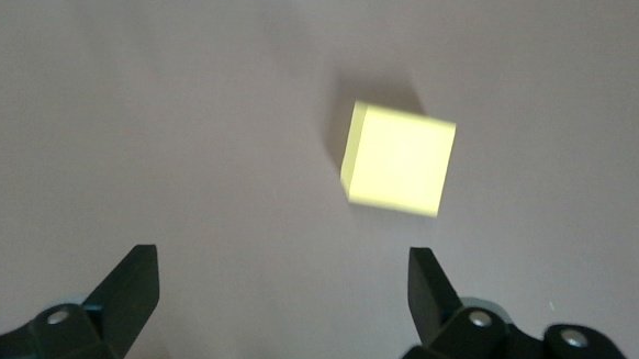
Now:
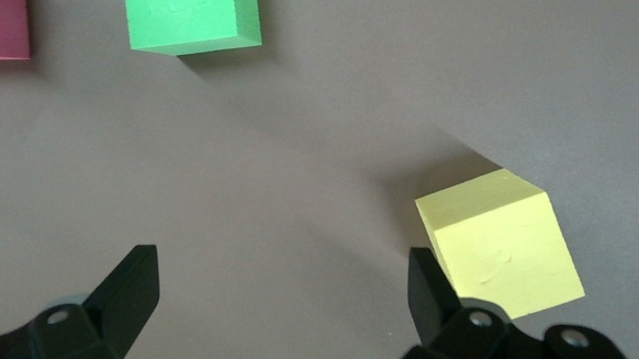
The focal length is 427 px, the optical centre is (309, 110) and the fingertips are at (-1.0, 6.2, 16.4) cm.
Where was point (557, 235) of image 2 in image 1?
[443, 169]
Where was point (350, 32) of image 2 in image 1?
out of view
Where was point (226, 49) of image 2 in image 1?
out of view
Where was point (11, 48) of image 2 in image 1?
out of view
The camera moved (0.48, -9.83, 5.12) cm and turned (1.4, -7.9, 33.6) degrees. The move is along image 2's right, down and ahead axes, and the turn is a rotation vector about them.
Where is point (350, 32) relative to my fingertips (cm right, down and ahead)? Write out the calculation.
In image 1: out of view, so can't triangulate
Depth ≈ 28.1 cm
Right of the camera = (x - centre x) · depth / focal length = (350 - 309) · 28.1 / 427 = 2.7 cm
Down from the camera = (y - centre y) · depth / focal length = (32 - 110) · 28.1 / 427 = -5.1 cm
From the fingertips = (right, down, depth) - fingertips = (2.7, -5.1, 28.1) - (-1.0, 6.2, 16.4) = (3.7, -11.3, 11.7) cm
Is that point where the fingertips would close? no
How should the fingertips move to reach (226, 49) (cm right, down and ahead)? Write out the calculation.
In image 1: out of view, so can't triangulate
Depth ≈ 28.9 cm
Right of the camera = (x - centre x) · depth / focal length = (226 - 309) · 28.9 / 427 = -5.6 cm
Down from the camera = (y - centre y) · depth / focal length = (49 - 110) · 28.9 / 427 = -4.1 cm
From the fingertips = (right, down, depth) - fingertips = (-5.6, -4.1, 28.9) - (-1.0, 6.2, 16.4) = (-4.6, -10.3, 12.5) cm
Is that point where the fingertips would close? no
